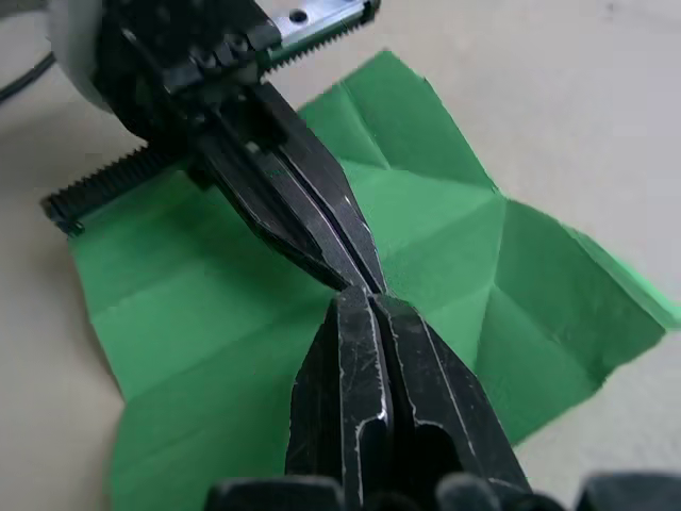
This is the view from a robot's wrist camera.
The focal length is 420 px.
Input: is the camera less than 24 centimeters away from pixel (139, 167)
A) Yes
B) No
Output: A) Yes
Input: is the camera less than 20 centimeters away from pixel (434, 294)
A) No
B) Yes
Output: B) Yes
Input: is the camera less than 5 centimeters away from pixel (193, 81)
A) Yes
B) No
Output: B) No
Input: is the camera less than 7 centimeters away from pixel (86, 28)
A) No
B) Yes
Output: A) No
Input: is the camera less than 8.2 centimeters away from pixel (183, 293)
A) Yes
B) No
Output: B) No
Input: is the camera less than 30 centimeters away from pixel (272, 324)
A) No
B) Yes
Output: B) Yes
